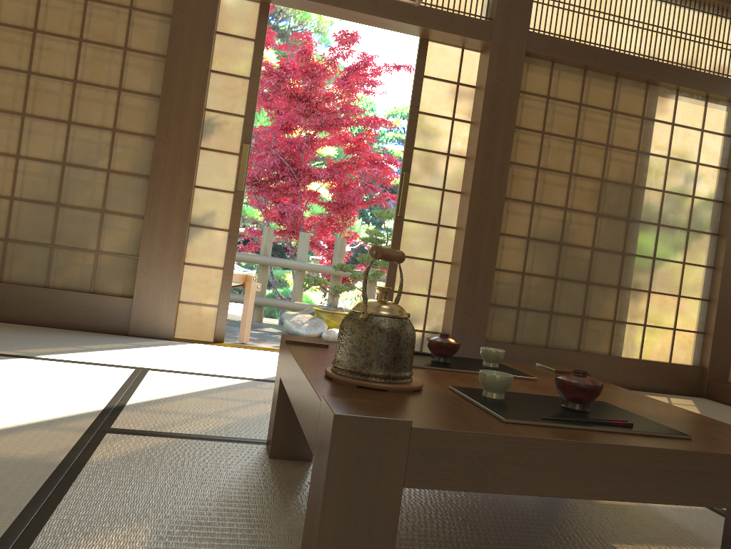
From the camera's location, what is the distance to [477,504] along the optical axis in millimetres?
1702

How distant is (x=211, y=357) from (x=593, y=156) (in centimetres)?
300

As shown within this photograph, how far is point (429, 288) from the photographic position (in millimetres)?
4429

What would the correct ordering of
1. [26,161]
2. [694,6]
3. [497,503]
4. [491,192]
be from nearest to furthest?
[497,503]
[26,161]
[491,192]
[694,6]

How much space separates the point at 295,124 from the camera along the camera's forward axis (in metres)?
7.56

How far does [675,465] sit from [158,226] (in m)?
3.33

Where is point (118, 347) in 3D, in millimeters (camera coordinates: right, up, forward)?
(-1314, -386, 3373)

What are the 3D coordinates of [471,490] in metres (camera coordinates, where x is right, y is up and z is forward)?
(0.18, -0.36, 1.05)

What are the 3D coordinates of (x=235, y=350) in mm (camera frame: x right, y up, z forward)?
(-785, -458, 3813)

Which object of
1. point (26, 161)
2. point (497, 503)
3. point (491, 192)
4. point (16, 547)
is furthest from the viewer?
point (491, 192)

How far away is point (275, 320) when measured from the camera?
27.1 ft

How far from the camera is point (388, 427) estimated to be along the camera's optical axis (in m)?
1.01

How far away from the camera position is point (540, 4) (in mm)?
4427

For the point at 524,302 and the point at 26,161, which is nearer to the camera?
the point at 26,161

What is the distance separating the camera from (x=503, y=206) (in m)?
4.32

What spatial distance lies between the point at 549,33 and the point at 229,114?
2.29 meters

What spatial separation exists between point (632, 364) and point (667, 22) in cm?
252

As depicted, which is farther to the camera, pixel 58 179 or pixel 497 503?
pixel 58 179

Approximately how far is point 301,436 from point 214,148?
8.85 feet

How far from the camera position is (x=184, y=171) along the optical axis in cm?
387

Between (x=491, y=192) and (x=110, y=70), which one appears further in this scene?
(x=491, y=192)

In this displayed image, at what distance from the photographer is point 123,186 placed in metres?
3.88

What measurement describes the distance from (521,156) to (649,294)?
56.1 inches
